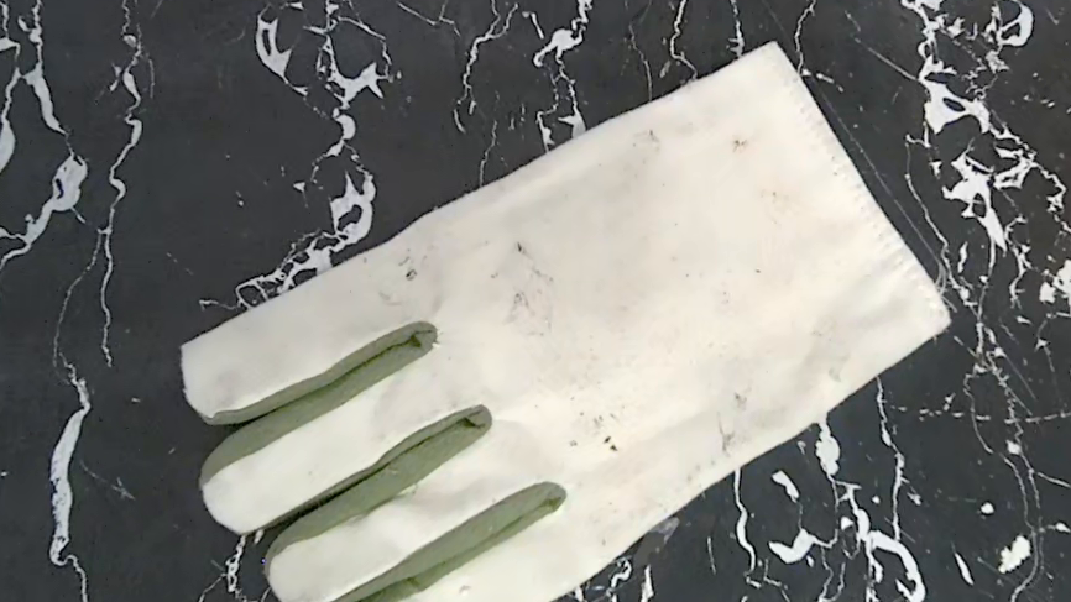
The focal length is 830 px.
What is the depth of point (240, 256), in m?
0.308
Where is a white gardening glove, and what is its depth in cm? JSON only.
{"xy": [571, 349], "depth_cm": 29.8}
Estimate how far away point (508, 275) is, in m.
0.303
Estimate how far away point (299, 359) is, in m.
0.290
